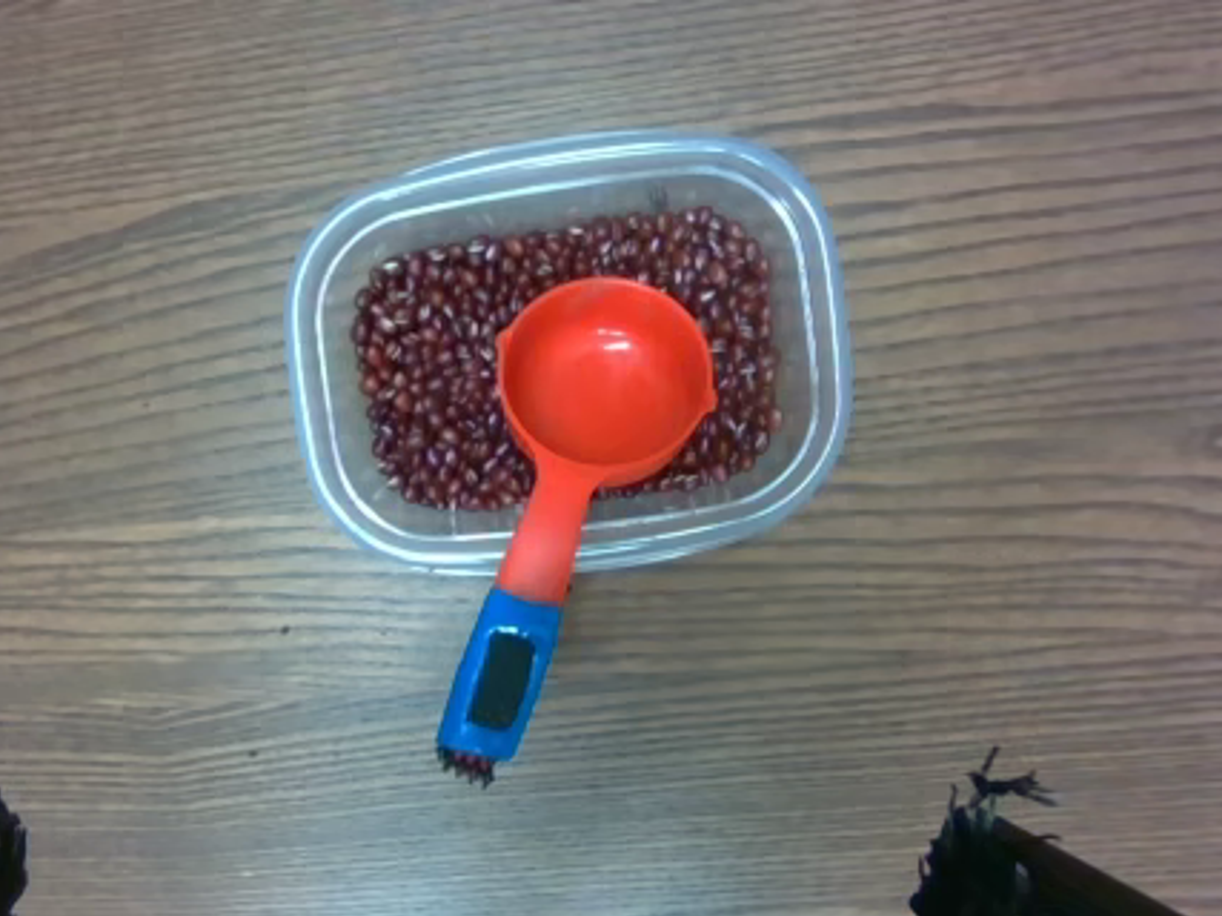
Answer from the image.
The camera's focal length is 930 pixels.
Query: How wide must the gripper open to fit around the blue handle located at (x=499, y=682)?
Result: Approx. 0.9 inches
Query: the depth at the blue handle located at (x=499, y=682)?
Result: Approx. 10.1 inches
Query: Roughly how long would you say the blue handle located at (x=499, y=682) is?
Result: Approx. 1.7 inches
